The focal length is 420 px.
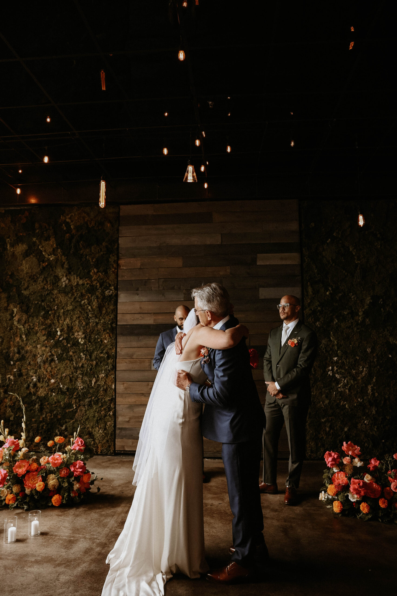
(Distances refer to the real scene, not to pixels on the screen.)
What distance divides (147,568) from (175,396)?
0.99m

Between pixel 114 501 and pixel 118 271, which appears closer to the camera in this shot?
pixel 114 501

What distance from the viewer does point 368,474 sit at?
354 centimetres

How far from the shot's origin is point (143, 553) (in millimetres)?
2463

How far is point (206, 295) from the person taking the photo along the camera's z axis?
2.57m

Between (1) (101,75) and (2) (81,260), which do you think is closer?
(1) (101,75)

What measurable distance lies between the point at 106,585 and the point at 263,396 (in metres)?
3.39

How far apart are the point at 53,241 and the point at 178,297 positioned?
1.99 m

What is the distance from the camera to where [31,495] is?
147 inches

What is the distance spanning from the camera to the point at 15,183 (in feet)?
19.6

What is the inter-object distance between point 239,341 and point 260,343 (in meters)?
3.10

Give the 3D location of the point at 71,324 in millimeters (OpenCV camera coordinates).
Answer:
(-1749, 362, 5777)

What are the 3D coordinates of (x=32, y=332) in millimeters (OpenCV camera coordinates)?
(-2307, 481, 5816)

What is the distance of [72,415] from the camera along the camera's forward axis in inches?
223

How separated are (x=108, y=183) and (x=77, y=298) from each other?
5.55ft

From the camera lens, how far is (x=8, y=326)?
5.86 meters

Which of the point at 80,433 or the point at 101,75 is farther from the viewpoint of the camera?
the point at 80,433

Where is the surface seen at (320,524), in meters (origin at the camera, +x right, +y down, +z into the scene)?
(1.00, 1.85, 3.43)

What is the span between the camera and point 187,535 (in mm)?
2498

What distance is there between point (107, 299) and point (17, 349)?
1.43m

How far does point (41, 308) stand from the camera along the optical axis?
19.2 ft
